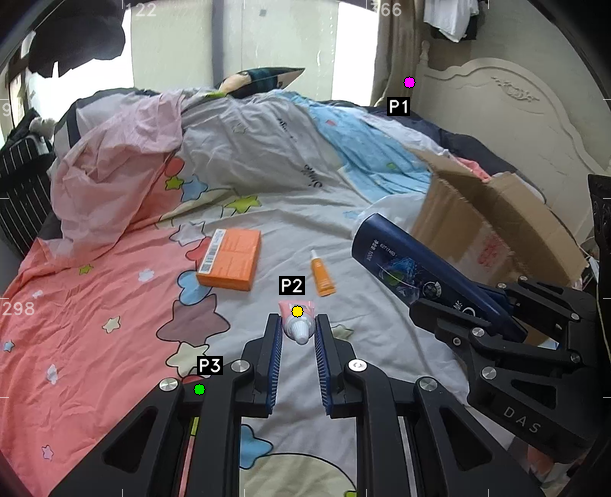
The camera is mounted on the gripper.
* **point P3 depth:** 6.9 centimetres
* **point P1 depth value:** 114.0 centimetres
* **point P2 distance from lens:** 12.1 centimetres
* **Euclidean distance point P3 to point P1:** 186.5 centimetres
